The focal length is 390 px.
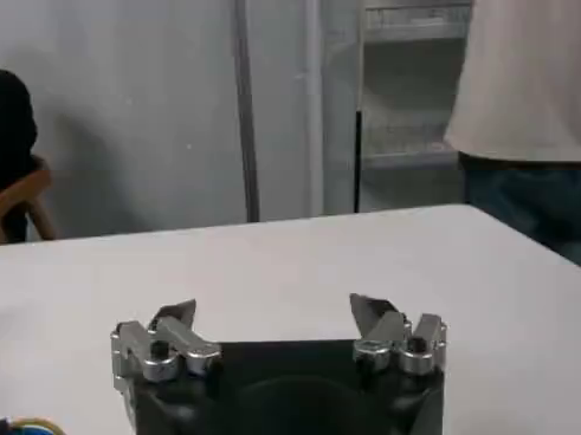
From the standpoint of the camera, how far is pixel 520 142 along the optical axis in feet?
2.45

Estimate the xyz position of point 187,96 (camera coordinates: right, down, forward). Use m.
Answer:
(-0.456, -0.534, 1.711)

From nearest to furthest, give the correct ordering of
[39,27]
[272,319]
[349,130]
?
1. [272,319]
2. [349,130]
3. [39,27]

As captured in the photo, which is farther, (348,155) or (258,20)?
(258,20)

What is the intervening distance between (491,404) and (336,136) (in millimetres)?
1107

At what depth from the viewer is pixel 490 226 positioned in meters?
0.58

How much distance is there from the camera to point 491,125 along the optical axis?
2.525ft

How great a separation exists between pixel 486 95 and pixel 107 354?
771 millimetres

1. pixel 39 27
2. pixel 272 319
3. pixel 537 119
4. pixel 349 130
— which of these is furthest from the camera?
pixel 39 27

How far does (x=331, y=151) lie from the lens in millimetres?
1409

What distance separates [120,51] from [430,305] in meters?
1.68

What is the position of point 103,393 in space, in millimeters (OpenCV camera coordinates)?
(-147, 138, 295)

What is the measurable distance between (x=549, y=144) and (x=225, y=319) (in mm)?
674

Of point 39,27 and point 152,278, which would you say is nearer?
point 152,278

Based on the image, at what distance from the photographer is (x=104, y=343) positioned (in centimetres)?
34.9

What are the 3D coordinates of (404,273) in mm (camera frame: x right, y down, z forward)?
(129, 65, 457)

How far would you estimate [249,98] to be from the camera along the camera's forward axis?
1742 mm

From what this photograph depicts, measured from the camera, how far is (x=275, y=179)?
1.89 meters

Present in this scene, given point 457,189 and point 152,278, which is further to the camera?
point 457,189

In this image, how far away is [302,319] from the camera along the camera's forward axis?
380 millimetres

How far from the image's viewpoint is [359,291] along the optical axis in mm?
426

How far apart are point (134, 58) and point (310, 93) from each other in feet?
2.52

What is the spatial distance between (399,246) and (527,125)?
413 millimetres
